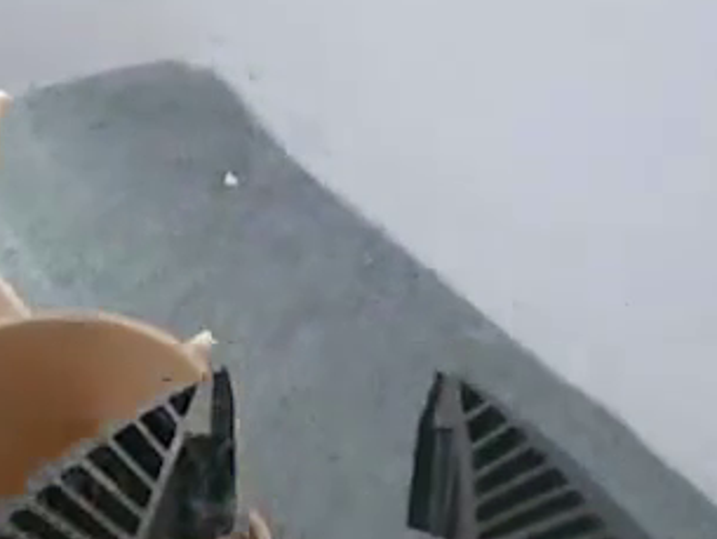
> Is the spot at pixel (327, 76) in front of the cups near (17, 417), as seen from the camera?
No
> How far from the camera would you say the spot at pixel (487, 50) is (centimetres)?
50.1
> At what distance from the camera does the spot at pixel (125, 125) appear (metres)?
0.633
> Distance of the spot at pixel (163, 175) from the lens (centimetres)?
60.6
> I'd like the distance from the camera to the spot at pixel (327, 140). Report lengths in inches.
24.2
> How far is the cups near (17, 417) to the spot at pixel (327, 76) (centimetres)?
38.2
